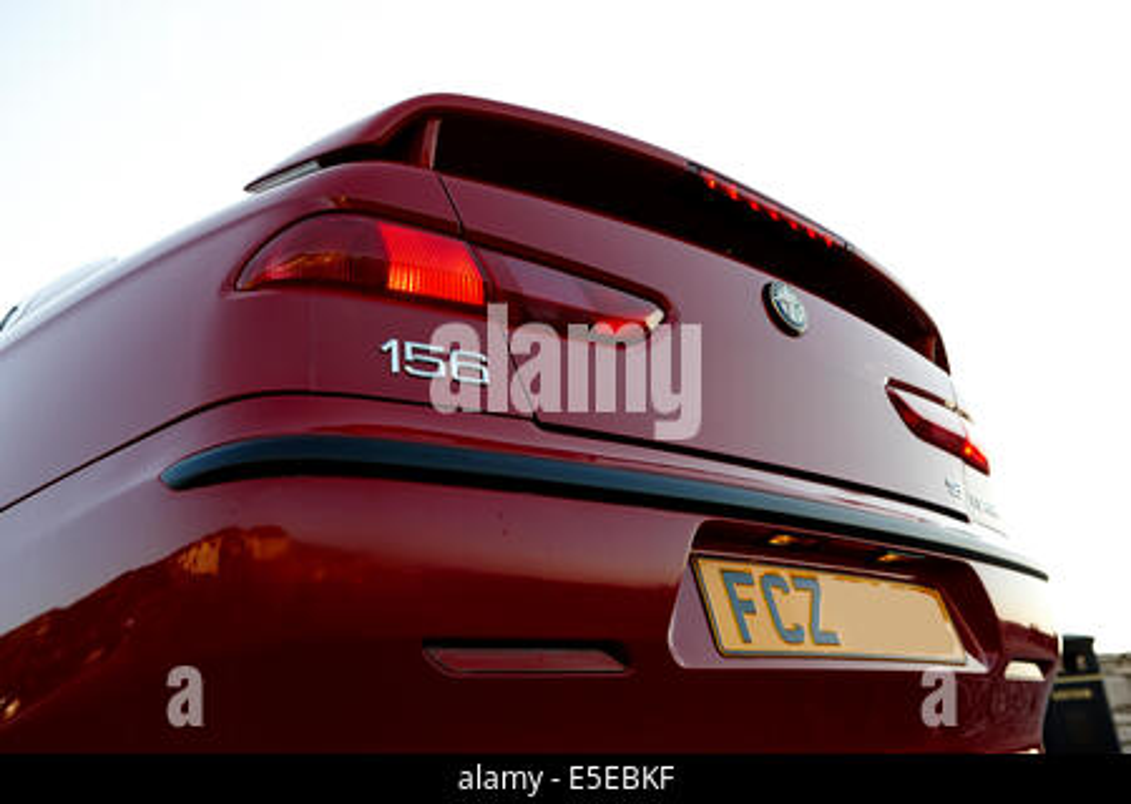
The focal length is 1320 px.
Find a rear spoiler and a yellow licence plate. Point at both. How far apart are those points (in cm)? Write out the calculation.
Rear spoiler: pixel (624, 197), depth: about 203.1 cm
Yellow licence plate: pixel (823, 614), depth: about 184.8 cm
Gap across the image: about 66.8 cm
Depth gap = 203.1 - 184.8 = 18.3 cm
Straight-line distance = sqrt(gap across the image^2 + depth gap^2) = sqrt(66.8^2 + 18.3^2) = 69.3 cm
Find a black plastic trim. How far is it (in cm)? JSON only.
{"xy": [561, 488], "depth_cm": 160.3}
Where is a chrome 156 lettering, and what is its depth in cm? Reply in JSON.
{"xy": [436, 363], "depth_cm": 161.1}
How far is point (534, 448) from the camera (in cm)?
161.9
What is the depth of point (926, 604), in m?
2.03
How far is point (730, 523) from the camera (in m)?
1.75
